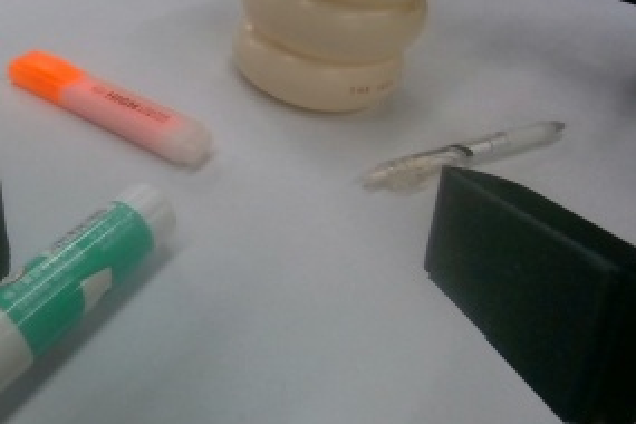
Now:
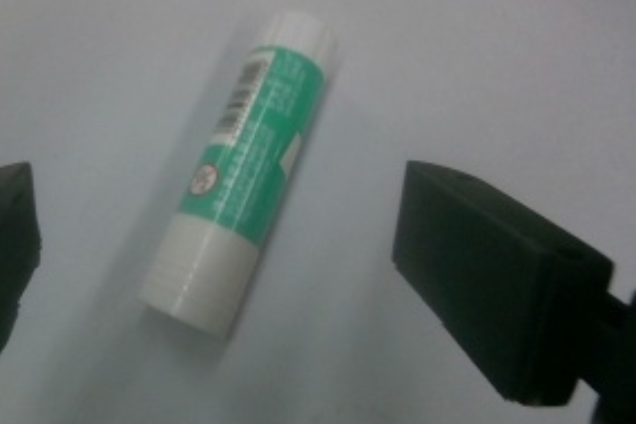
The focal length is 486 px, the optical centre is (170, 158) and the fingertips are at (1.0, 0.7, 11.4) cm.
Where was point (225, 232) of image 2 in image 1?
[10, 324]
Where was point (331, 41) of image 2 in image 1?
[168, 213]
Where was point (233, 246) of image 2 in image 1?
[11, 341]
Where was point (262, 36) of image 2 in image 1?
[117, 195]
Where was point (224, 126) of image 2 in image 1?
[53, 245]
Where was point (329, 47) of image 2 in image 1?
[165, 217]
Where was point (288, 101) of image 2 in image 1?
[108, 239]
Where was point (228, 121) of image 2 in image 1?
[58, 242]
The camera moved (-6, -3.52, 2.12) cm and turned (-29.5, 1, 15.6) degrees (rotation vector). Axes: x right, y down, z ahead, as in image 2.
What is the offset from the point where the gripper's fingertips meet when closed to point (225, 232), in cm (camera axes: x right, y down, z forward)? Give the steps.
In image 1: (10, 324)
Lens distortion: small
Corrected for the turn = (10, 324) rotated by (29.5, -1, -15.6) degrees = (25, 106)
Shift in x = 25 - 225 = -200 px
Pixels from centre = 25 - 170 = -145 px
Depth = (focal length * move right - pixels from centre * move ahead) / shift = (486 * (-6) - (-145) * 2.12) / (-200) = (-2916 - (-307.4)) / (-200) = -2608.6 / (-200) = 13.0 cm
Right of the camera = (x - centre x) * depth / focal length = (225 - 170) * 13.0 / 486 = 1.5 cm
Down from the camera = (y - centre y) * depth / focal length = (232 - 158) * 13.0 / 486 = 2.0 cm
Offset = (right, down, depth) - fingertips = (1.5, 2.0, 13.0) - (1.0, 0.7, 11.4) = (0.5, 1.3, 1.6) cm
If I closed now, would that point be between the fingertips? maybe
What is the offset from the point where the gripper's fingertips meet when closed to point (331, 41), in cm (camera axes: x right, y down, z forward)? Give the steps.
In image 1: (168, 213)
Lens distortion: small
Corrected for the turn = (168, 213) rotated by (29.5, -1, -15.6) degrees = (139, -46)
Shift in x = 139 - 331 = -192 px
Pixels from centre = 139 - 170 = -31 px
Depth = (focal length * move right - pixels from centre * move ahead) / shift = (486 * (-6) - (-31) * 2.12) / (-192) = (-2916 - (-65.72)) / (-192) = -2850.28 / (-192) = 14.8 cm
Right of the camera = (x - centre x) * depth / focal length = (331 - 170) * 14.8 / 486 = 4.9 cm
Down from the camera = (y - centre y) * depth / focal length = (41 - 158) * 14.8 / 486 = -3.6 cm
Offset = (right, down, depth) - fingertips = (4.9, -3.6, 14.8) - (1.0, 0.7, 11.4) = (3.9, -4.3, 3.4) cm
If I closed now, would that point be between the fingertips? no
